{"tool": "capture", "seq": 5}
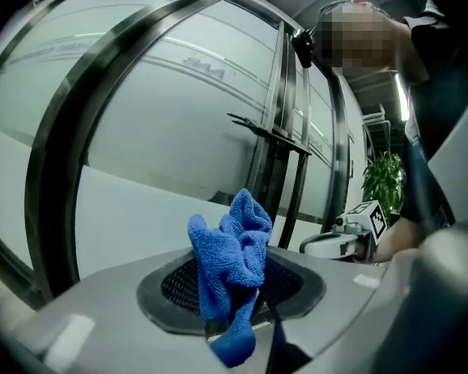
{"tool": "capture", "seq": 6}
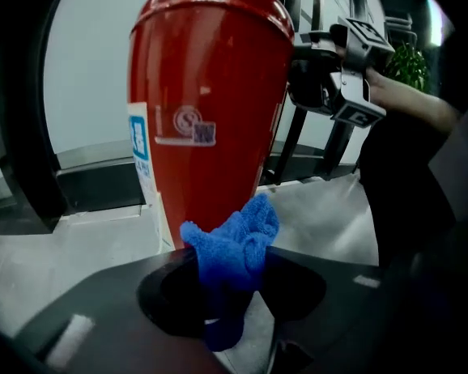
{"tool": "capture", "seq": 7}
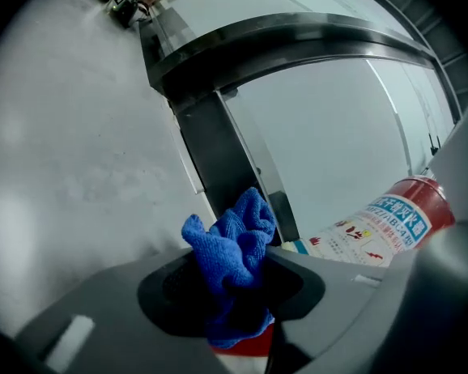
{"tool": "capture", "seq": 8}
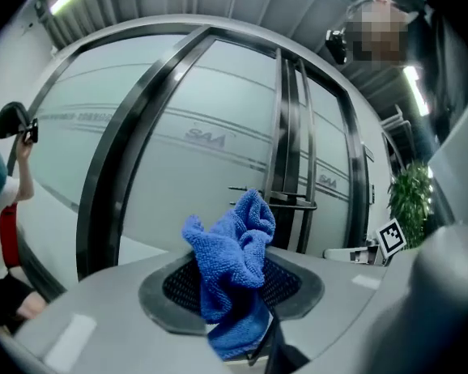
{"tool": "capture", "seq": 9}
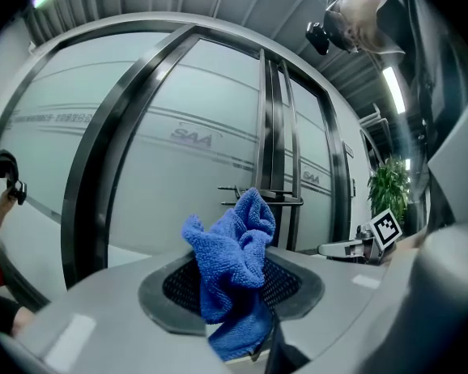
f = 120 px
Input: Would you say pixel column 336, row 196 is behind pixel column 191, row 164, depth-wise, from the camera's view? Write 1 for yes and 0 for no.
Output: 1
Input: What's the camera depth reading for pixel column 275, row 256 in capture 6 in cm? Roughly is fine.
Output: Looks like 7 centimeters.
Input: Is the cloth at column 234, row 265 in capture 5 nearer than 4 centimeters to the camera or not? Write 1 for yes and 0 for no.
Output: 0
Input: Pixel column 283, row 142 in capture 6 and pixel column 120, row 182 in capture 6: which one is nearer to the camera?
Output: Pixel column 120, row 182 in capture 6 is closest.
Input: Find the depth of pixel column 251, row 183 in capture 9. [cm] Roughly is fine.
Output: About 60 centimeters.
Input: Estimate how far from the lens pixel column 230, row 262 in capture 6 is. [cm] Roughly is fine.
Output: Maybe 7 centimeters.
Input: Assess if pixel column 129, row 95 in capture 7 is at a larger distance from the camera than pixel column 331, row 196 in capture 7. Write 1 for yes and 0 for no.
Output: 0
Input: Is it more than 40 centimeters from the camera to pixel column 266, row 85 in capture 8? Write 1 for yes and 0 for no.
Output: 1
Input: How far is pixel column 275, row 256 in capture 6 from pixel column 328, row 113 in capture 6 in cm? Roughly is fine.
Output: I get 21 centimeters.
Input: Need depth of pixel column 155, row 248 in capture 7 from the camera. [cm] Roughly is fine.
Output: I'd estimate 15 centimeters.
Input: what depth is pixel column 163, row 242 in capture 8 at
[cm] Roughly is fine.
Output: Looks like 44 centimeters.
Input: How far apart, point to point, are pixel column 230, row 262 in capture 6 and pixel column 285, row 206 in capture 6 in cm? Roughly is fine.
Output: Looks like 53 centimeters.
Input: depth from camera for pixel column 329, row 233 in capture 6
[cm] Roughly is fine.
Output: The depth is 44 centimeters.
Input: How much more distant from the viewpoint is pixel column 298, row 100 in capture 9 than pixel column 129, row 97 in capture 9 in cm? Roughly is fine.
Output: Roughly 49 centimeters farther from the camera.
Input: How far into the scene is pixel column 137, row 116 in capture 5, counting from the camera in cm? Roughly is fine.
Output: Roughly 32 centimeters.
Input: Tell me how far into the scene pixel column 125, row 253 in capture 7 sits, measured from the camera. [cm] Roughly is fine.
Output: Roughly 10 centimeters from the viewpoint.
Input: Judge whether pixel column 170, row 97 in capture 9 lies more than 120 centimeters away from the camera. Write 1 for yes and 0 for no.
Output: 0
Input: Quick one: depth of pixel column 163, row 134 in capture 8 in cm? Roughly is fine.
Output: Estimated at 51 centimeters.
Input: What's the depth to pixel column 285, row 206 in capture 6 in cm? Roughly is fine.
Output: Pixel column 285, row 206 in capture 6 sits about 54 centimeters away.
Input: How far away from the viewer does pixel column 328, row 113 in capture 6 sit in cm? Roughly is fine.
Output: 14 centimeters from the camera.
